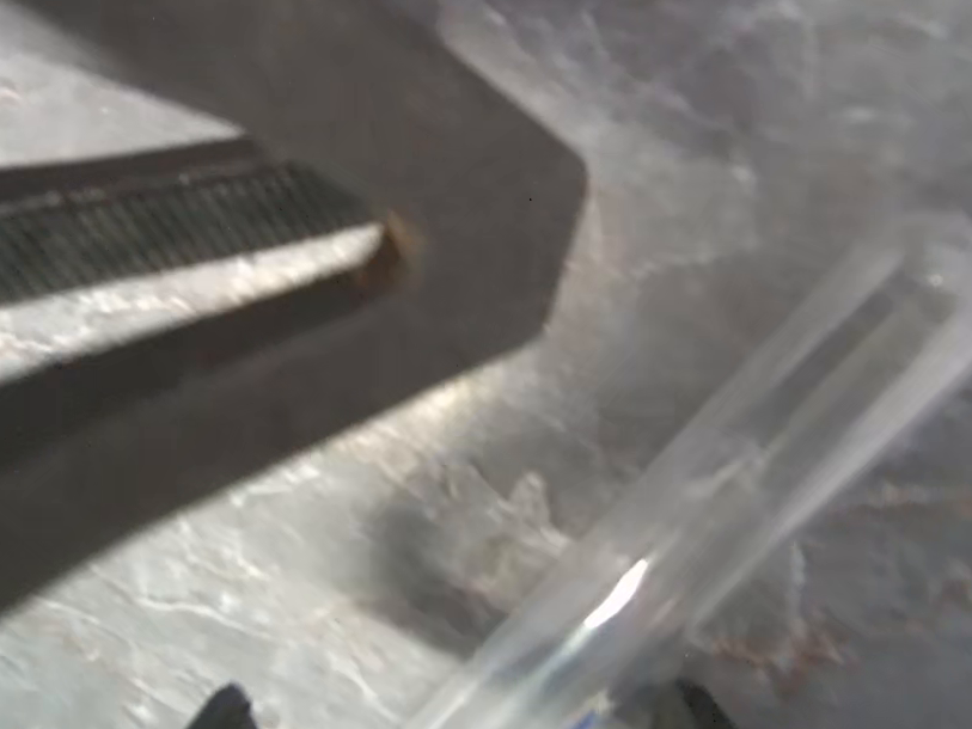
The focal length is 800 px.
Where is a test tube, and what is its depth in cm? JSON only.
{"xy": [903, 324], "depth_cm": 7.7}
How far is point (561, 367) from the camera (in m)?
0.091
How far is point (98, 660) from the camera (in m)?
0.136
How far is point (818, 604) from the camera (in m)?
0.087
